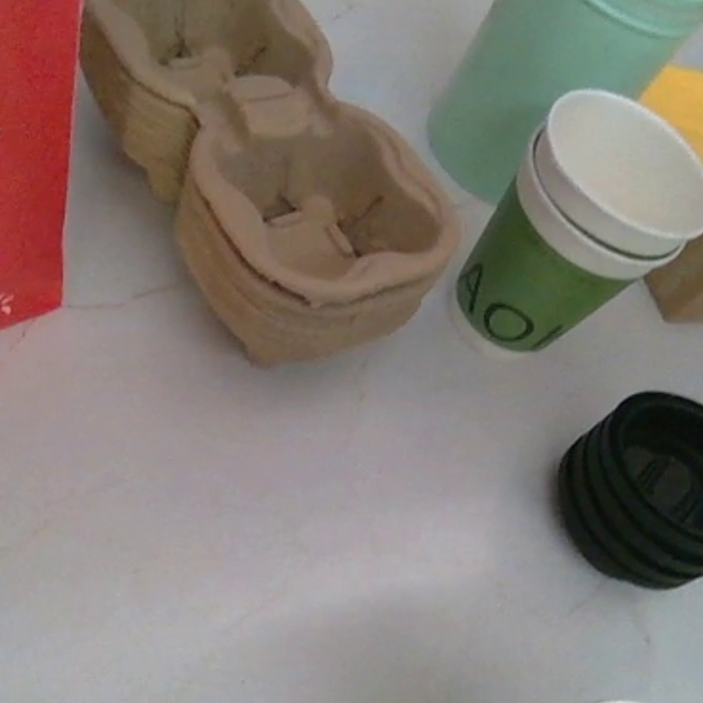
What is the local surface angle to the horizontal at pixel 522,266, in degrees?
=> 83
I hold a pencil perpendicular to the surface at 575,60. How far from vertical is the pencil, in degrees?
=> 89
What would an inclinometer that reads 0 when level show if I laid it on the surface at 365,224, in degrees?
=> 76
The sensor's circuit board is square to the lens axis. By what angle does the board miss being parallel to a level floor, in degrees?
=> 38
